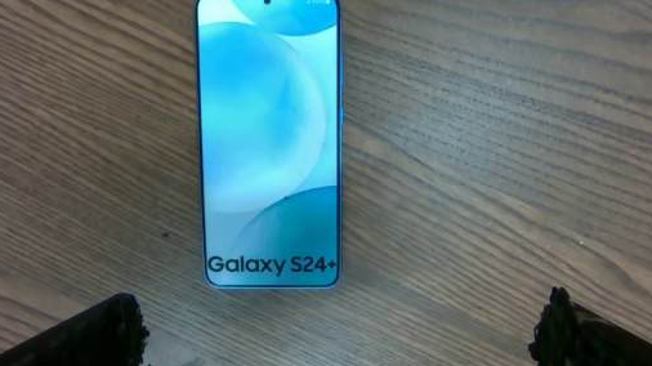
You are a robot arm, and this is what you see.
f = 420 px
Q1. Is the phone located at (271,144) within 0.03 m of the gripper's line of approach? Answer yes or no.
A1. No

